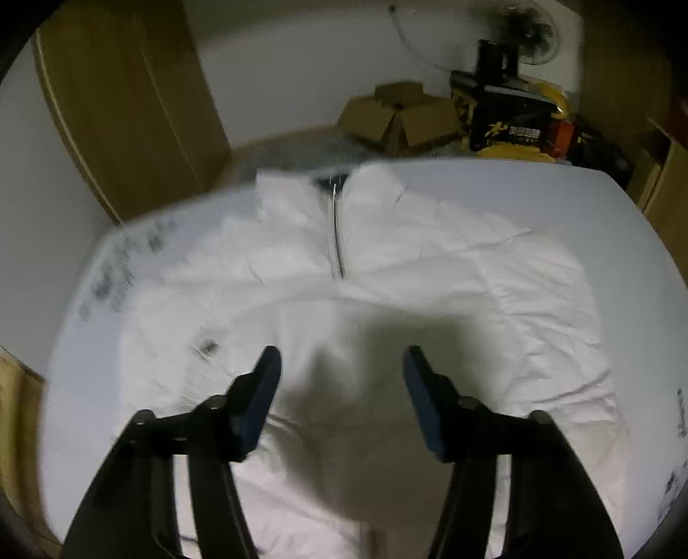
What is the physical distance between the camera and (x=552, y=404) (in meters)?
0.14

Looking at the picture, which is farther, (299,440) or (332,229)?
(332,229)

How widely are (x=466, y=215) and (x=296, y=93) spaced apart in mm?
1417

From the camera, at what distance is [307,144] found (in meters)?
1.28

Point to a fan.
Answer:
[524, 26]

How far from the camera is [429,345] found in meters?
0.22

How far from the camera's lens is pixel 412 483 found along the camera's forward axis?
152 mm

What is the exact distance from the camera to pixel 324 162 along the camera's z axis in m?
1.12

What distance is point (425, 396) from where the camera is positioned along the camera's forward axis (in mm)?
84

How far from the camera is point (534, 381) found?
0.16 metres

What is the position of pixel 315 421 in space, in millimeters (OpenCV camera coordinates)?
(-22, 107, 196)

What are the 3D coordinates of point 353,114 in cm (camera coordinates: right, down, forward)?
(4.8, -78.8, 100.8)

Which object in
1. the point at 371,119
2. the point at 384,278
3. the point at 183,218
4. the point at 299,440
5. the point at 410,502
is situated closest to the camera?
the point at 410,502

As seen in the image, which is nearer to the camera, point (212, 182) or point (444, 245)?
point (444, 245)

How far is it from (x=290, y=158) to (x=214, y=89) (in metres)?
0.71

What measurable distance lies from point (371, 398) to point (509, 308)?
0.15 metres

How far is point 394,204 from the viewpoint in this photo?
1.082 feet

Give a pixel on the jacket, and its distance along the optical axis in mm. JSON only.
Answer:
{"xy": [430, 275], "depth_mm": 265}

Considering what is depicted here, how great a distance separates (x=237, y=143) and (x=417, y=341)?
66.78 inches
